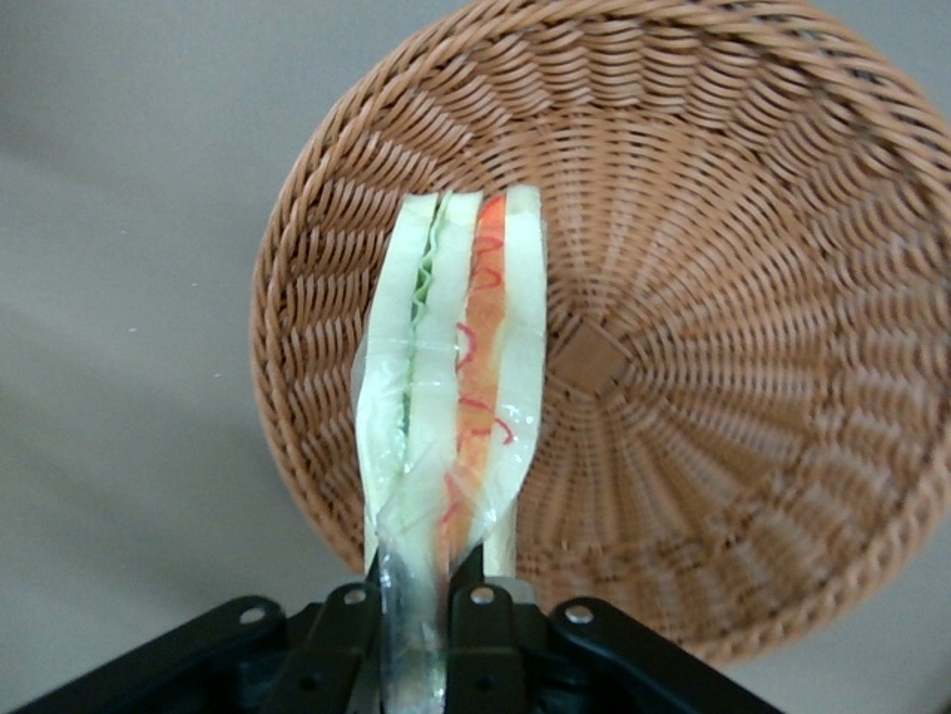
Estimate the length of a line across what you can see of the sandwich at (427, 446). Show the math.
True size ≈ 4.5 cm
Opposite edges: (357, 442), (534, 454)
Size in pixels = √((534 − 357)² + (454 − 442)²) = 177 px
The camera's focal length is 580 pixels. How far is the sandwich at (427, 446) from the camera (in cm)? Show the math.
Distance = focal length × true size ÷ size in pixels = 580 × 4.5 ÷ 177 = 14.7 cm
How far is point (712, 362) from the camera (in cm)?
26.2
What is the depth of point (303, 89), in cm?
27.0
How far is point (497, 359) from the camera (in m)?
0.155
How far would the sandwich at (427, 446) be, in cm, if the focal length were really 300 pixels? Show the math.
Distance = focal length × true size ÷ size in pixels = 300 × 4.5 ÷ 177 = 7.6 cm
